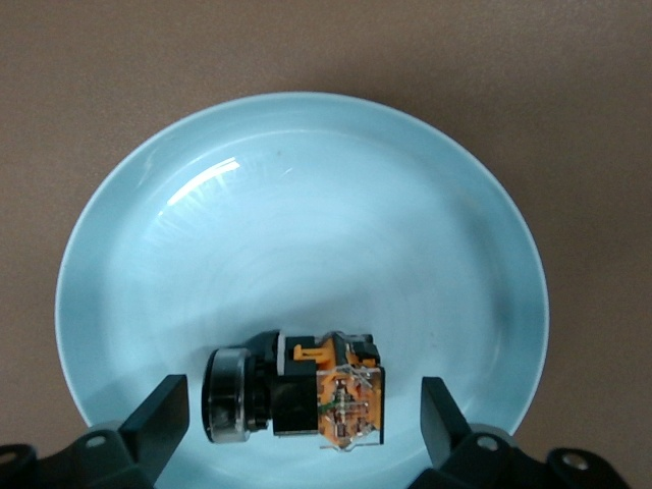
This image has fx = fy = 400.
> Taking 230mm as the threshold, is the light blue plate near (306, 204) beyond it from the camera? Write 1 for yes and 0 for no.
0
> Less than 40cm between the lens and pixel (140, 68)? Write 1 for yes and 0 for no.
1
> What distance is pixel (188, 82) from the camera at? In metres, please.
0.145m.
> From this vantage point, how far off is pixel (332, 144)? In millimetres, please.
144mm.
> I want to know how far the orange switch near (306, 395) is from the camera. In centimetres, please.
14.2cm.
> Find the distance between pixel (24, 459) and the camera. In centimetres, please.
9.6cm.
